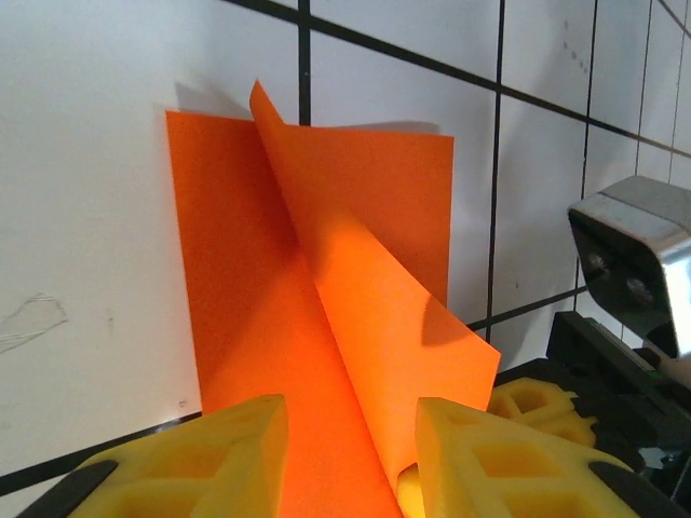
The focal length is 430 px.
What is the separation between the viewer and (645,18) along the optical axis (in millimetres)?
289

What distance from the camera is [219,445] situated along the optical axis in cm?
7.1

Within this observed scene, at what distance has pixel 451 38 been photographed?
0.15 metres

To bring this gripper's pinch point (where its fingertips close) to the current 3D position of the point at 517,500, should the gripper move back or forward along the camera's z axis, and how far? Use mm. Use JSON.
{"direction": "back", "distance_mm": 36}

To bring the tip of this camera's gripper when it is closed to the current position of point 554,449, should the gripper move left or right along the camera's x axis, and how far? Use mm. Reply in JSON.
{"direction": "right", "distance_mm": 32}

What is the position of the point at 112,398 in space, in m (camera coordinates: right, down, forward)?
(-0.049, 0.029, 0.090)

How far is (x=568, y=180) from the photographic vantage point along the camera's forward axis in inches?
9.12

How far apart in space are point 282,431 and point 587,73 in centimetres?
25.3

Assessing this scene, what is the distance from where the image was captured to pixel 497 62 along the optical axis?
17.4 cm

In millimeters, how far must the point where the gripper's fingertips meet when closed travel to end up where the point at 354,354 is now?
25

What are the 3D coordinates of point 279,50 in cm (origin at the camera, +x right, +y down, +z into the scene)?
(-1.6, -5.4, 10.8)

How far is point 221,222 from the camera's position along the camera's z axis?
0.10 meters

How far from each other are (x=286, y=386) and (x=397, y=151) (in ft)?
0.26

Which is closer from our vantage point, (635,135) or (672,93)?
(635,135)

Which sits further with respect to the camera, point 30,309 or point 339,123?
point 339,123

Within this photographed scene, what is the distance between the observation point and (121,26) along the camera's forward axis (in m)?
0.08

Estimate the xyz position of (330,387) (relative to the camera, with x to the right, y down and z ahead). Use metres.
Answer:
(-0.004, 0.038, 0.129)

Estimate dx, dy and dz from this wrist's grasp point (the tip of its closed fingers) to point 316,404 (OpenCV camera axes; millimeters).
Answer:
(-9, 8, 32)

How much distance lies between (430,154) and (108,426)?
12.3cm

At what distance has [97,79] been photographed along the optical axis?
0.08 meters

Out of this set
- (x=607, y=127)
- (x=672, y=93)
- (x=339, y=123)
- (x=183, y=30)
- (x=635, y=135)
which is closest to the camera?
(x=183, y=30)

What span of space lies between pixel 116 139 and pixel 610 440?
0.502 ft

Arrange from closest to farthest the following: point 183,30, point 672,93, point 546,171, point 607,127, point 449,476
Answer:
point 449,476 → point 183,30 → point 546,171 → point 607,127 → point 672,93

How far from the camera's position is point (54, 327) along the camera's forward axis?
0.267 ft

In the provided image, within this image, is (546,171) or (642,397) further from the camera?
(546,171)

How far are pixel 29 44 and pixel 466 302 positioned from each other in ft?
0.52

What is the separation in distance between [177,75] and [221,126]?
14 millimetres
